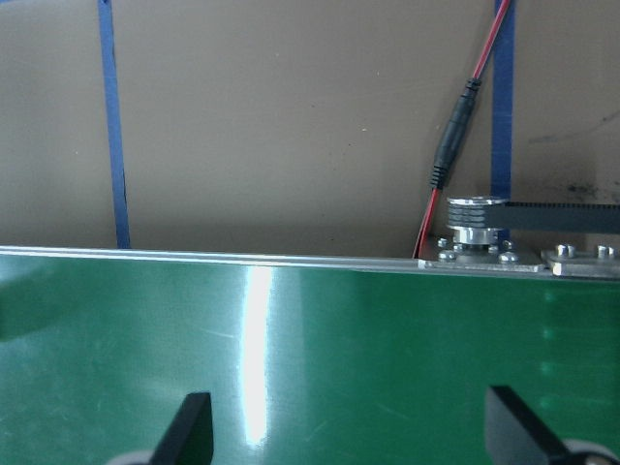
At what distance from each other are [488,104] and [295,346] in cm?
16.1

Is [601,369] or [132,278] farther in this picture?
[132,278]

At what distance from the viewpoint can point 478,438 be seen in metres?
0.191

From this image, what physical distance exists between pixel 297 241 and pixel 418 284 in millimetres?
104

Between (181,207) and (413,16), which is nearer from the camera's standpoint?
(413,16)

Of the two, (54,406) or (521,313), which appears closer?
(521,313)

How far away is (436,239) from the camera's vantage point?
25.0 cm

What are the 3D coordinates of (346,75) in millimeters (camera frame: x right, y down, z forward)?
(19, -90, 257)

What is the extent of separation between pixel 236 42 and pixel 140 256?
140 mm

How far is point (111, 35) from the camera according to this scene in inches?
11.54

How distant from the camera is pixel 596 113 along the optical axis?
22.6 centimetres

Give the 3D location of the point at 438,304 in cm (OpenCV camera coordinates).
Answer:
(5.2, 3.1, 18.9)

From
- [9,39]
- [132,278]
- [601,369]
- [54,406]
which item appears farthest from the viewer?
[9,39]

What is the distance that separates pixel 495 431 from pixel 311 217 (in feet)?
0.535

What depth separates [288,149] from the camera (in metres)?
0.272

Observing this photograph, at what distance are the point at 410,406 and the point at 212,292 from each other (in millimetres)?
106

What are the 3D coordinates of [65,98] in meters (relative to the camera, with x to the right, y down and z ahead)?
(-0.172, -0.092, 0.309)

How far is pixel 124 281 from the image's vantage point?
9.21 inches

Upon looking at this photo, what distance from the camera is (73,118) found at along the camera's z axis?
0.310 m

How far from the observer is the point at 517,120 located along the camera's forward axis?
236mm

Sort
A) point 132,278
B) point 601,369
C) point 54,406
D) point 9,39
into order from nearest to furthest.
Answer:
point 601,369 < point 132,278 < point 54,406 < point 9,39

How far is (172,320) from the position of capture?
0.228 m
